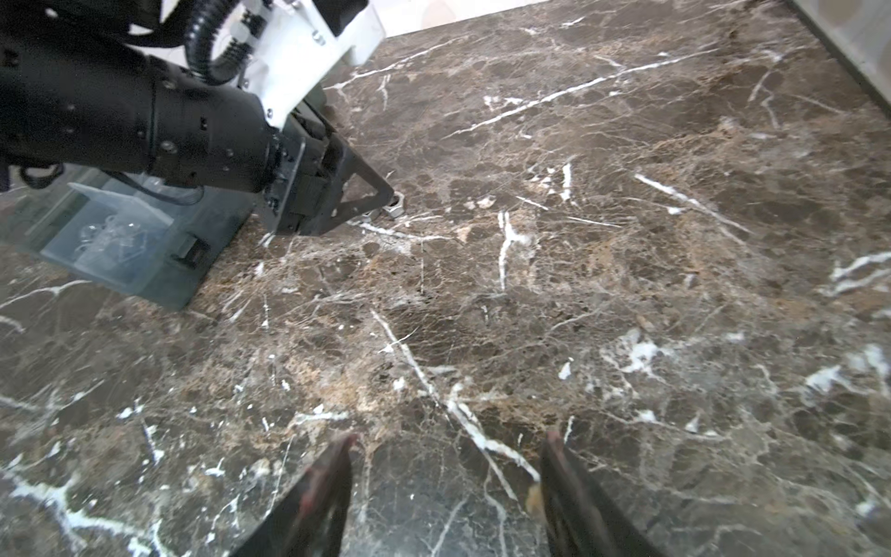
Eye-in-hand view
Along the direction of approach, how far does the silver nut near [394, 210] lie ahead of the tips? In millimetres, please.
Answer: Estimated 226 millimetres.
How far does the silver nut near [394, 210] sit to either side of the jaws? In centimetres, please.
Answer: For the silver nut near [394, 210]: 4.9 centimetres to the left.
